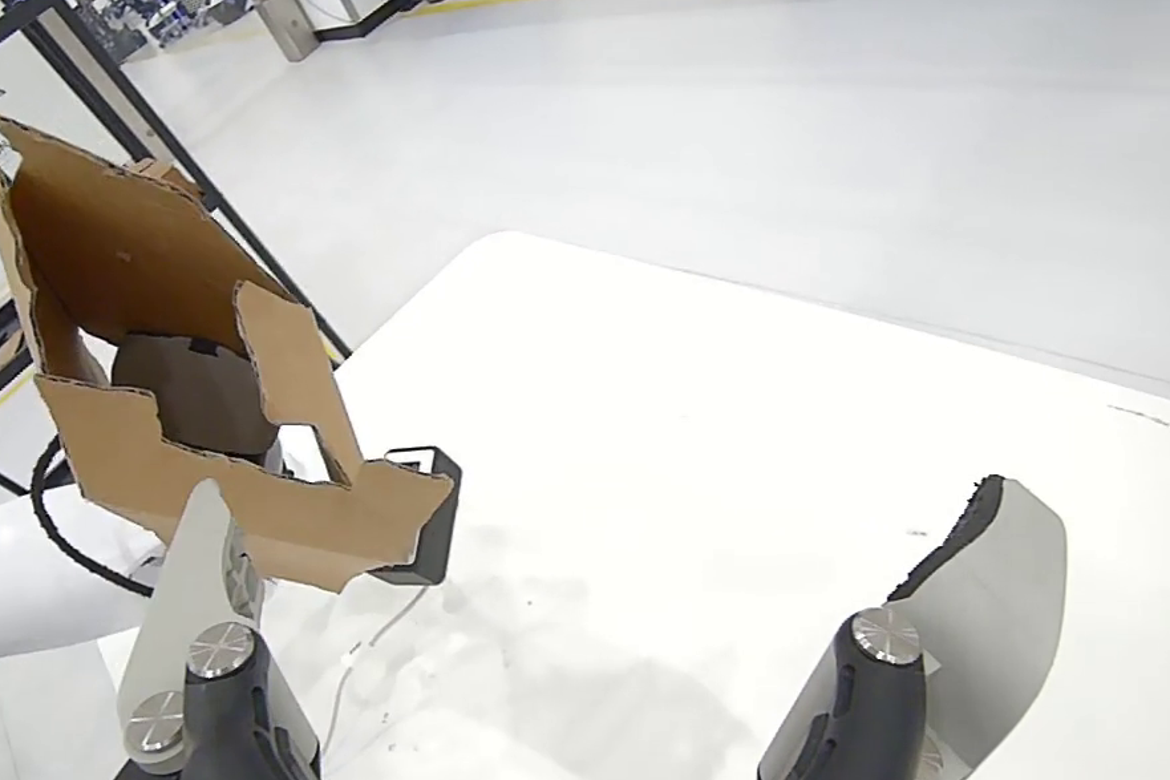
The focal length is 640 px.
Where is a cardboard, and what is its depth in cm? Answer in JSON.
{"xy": [108, 251], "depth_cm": 16.3}
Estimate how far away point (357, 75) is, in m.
3.65
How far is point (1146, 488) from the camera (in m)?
0.33
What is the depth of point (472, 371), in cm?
61.3
